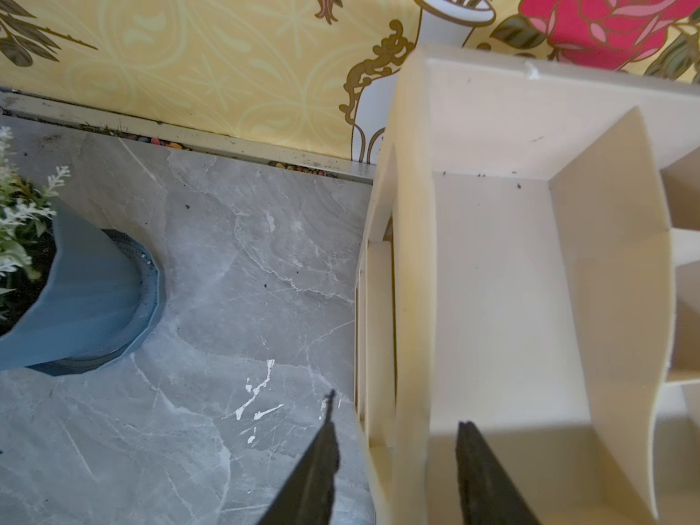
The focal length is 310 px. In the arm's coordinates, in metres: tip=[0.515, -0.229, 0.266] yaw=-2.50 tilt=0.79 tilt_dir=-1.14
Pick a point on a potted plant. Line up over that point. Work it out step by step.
Potted plant: at (57, 284)
Going straight down, the gripper lands at: (394, 439)
Error right in the picture ≈ -0.198 m
Error up in the picture ≈ 0.069 m
Picture right, in the arm's axes = (cos(yaw), sin(yaw)) = (cos(-2.50), sin(-2.50)) = (-0.801, -0.598)
Picture up, in the arm's axes = (-sin(yaw), cos(yaw)) = (0.598, -0.801)
Move = error right × picture right + error up × picture up = -0.198 × (-0.801, -0.598) + 0.069 × (0.598, -0.801) = (0.200, 0.063) m
Goal = tip + move = (0.515, -0.229) + (0.200, 0.063) = (0.715, -0.166) m
Distance to move = √(0.200² + 0.063²) = 0.210 m
Lined up already (within 0.02 m)? 0.210 ≥ 0.02, so no
